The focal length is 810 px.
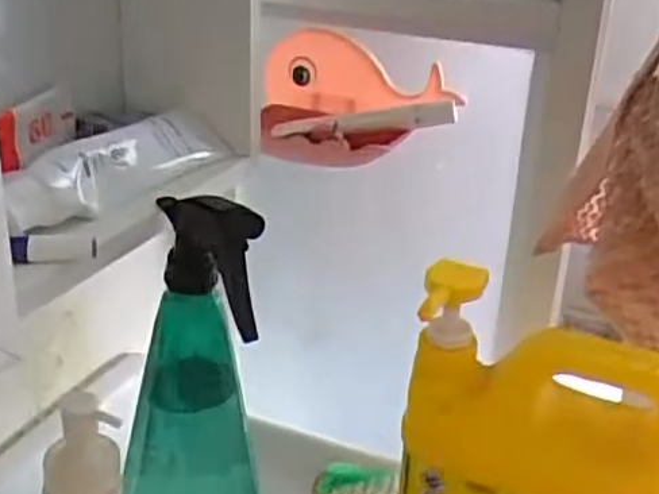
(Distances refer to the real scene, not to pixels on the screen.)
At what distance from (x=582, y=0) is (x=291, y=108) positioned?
23.5cm

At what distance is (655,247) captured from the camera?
48.0 centimetres

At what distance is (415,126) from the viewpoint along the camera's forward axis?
593mm

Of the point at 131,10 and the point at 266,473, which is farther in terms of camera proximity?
the point at 131,10

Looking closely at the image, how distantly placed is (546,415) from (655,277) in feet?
0.424

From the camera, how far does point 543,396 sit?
418 mm

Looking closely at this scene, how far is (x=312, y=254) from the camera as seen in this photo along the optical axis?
646 millimetres

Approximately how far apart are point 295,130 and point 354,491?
0.873ft

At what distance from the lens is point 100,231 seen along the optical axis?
1.462 ft

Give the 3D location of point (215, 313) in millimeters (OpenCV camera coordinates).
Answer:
(-69, 40, 490)

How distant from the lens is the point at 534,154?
0.584 m

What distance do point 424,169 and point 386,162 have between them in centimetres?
3.9

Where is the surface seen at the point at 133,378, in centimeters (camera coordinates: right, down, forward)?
(-15.8, 10.5, 65.6)

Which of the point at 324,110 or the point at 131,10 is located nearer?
the point at 324,110

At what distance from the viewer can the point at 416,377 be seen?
0.437 m

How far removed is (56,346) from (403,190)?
28.0cm

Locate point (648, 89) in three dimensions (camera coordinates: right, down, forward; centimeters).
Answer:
(18.9, -9.3, 46.8)

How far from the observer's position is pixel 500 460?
16.62 inches

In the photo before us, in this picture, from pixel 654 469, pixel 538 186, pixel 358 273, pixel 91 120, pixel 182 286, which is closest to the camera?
pixel 654 469

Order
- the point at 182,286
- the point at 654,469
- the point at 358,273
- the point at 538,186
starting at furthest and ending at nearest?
the point at 358,273, the point at 538,186, the point at 182,286, the point at 654,469

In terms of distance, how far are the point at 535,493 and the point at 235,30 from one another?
0.500 meters

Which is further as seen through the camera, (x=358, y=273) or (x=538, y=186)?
(x=358, y=273)

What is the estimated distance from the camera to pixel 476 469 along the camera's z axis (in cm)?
42.7
